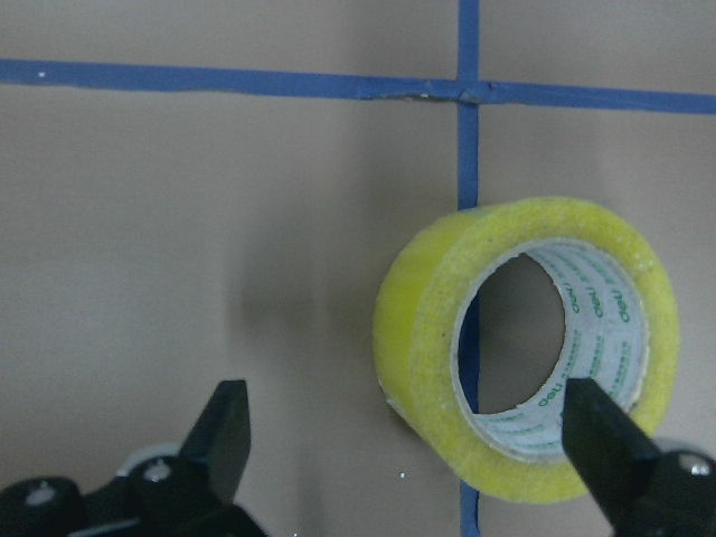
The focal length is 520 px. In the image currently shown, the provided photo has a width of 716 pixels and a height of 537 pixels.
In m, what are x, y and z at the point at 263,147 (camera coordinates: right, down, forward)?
(-0.041, -0.048, 0.209)

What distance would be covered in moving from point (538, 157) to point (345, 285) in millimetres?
107

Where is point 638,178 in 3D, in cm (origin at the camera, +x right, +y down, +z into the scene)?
(13.1, -4.3, 25.2)

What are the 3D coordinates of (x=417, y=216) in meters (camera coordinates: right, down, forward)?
(0.022, -0.022, 0.226)

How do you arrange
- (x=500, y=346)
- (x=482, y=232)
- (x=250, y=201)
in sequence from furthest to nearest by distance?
(x=500, y=346), (x=250, y=201), (x=482, y=232)

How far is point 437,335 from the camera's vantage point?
0.581 ft

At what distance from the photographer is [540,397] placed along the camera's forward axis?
235mm

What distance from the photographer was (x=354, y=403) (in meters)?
0.222

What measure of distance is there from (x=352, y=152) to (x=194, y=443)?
14.0cm

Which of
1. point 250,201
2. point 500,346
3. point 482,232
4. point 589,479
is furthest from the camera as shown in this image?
point 500,346

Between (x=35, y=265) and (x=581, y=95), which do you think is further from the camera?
(x=581, y=95)

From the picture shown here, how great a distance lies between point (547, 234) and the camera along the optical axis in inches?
7.35

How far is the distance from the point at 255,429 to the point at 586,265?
14.8 centimetres

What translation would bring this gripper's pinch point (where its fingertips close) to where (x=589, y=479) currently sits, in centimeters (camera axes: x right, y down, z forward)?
(4.3, 1.3, -3.1)

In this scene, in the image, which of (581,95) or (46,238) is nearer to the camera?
(46,238)

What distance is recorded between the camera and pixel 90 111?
7.64 inches

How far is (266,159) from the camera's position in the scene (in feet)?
0.688

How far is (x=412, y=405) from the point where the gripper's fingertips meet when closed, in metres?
0.022

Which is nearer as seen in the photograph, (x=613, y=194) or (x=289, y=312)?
(x=289, y=312)

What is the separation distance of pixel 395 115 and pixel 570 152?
86 millimetres

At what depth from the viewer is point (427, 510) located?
23.3cm

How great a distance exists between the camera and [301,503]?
21.8 centimetres

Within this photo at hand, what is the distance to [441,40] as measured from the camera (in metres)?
0.225

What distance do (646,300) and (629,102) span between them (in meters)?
0.106

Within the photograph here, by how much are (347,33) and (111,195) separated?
11.4 cm

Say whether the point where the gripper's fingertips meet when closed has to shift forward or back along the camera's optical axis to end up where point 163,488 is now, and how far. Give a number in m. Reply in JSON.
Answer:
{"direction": "back", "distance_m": 0.064}

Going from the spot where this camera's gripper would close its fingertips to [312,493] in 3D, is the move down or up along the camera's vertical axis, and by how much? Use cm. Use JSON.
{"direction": "down", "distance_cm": 5.7}
